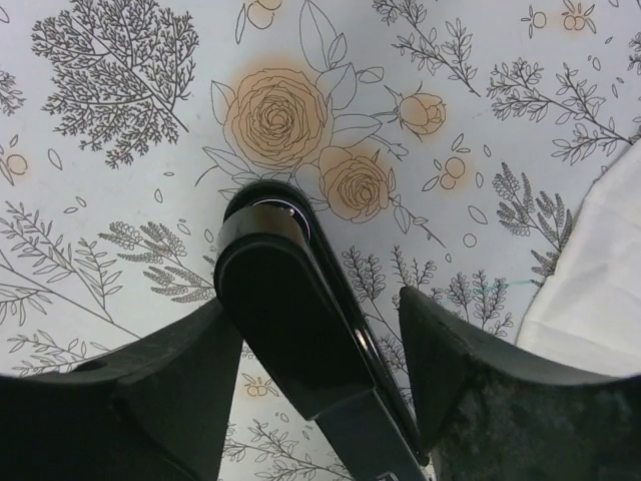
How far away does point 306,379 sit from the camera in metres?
0.12

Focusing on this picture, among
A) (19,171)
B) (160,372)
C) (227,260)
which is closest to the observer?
(160,372)

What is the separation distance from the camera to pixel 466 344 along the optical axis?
87 mm

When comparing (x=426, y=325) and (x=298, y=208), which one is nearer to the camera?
(x=426, y=325)

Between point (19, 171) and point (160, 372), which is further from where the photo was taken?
point (19, 171)

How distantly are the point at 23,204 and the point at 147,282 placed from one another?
5.5cm

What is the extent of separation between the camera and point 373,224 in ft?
0.54

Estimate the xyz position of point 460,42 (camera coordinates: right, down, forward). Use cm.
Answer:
(5.3, -7.9, 15.1)

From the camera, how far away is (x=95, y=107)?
145mm

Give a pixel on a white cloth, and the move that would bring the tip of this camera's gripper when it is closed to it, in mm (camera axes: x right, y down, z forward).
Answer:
(601,282), offset (125, -2, 24)

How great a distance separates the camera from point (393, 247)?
6.59 inches

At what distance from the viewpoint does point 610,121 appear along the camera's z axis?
0.16 metres

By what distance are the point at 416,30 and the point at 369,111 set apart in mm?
35

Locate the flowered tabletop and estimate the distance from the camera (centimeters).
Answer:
(121, 120), 14.6 centimeters

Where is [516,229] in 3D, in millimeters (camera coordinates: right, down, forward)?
(84, -7, 171)

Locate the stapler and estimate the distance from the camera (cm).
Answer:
[291, 312], 10.8 cm

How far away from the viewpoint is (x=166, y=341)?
89 mm

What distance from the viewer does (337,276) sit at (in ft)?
0.53

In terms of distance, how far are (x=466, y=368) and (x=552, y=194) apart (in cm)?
12.3

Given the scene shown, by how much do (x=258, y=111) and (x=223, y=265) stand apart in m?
0.07
